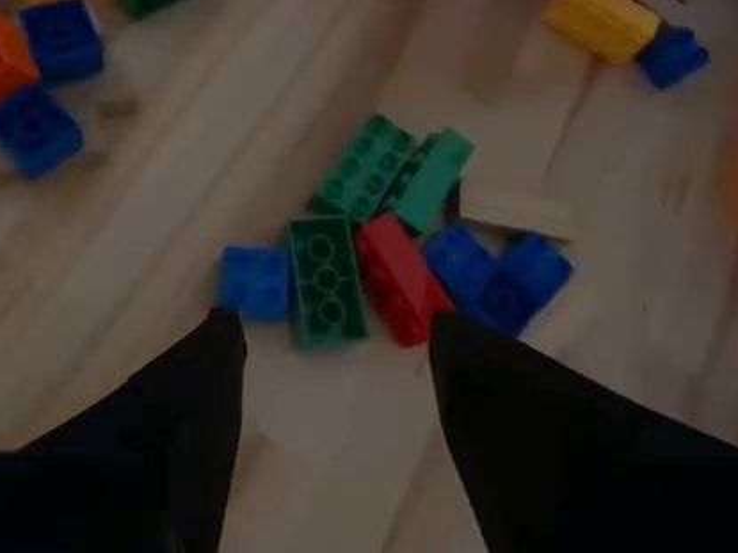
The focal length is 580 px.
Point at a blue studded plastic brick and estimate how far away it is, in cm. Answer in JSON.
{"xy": [32, 128], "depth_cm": 26.2}
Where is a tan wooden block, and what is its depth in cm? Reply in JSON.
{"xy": [516, 212], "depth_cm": 32.5}
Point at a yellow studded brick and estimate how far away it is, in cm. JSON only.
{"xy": [594, 16], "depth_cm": 38.0}
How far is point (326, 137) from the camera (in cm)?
33.3
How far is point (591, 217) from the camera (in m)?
0.354
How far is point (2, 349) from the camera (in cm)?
26.1
